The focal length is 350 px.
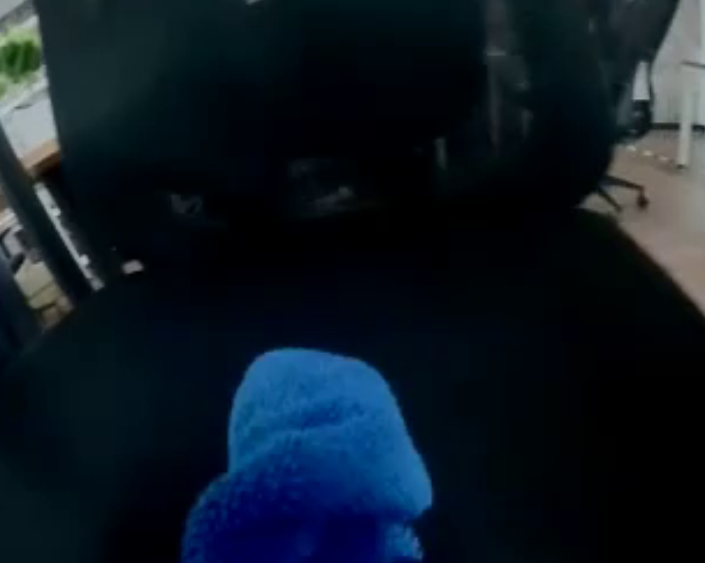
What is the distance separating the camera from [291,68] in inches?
9.81

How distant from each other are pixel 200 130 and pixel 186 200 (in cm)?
7.3

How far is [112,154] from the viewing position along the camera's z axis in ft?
0.910

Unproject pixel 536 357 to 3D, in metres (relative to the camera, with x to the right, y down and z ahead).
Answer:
(0.092, 0.034, 0.163)

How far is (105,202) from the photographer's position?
308 millimetres

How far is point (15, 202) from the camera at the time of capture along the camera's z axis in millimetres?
380

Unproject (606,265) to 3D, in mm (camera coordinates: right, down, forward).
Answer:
(168, -18, 216)

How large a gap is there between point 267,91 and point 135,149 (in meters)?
0.127

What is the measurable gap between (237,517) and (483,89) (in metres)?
0.296

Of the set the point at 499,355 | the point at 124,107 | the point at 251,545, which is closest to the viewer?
the point at 251,545

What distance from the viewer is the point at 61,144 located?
27.2 cm

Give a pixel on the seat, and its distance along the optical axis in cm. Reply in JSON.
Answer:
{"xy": [580, 367], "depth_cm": 15.4}

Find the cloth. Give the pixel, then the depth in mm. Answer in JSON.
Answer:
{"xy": [302, 529], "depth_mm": 54}

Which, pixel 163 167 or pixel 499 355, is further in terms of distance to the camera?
pixel 163 167

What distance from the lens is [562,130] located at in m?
0.250

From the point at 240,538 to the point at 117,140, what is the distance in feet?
1.106

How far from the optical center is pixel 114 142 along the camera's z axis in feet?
0.893

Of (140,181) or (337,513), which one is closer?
(337,513)

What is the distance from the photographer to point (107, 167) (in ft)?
0.934
